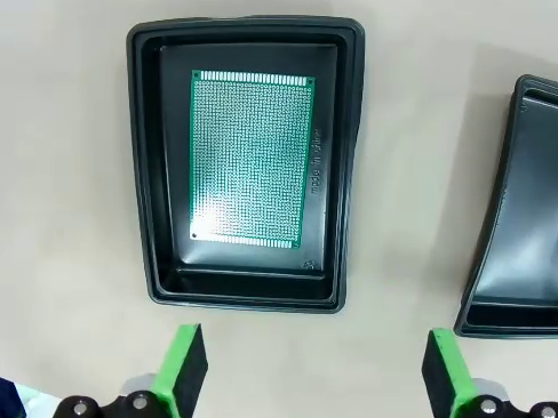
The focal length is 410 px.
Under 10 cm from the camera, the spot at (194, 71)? no
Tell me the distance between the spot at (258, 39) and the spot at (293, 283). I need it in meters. 0.169 m
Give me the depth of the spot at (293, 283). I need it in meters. 0.292 m
